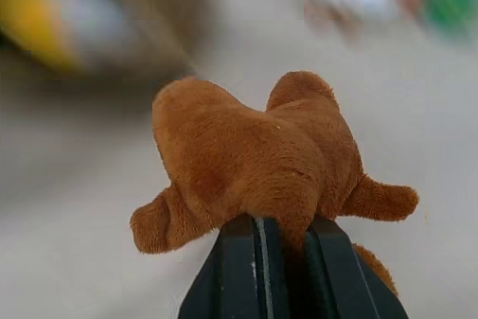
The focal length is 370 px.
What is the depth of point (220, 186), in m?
0.102
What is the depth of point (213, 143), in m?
0.107
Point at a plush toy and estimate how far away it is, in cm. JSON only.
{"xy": [284, 163], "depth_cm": 9.3}
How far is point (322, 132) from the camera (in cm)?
11.7
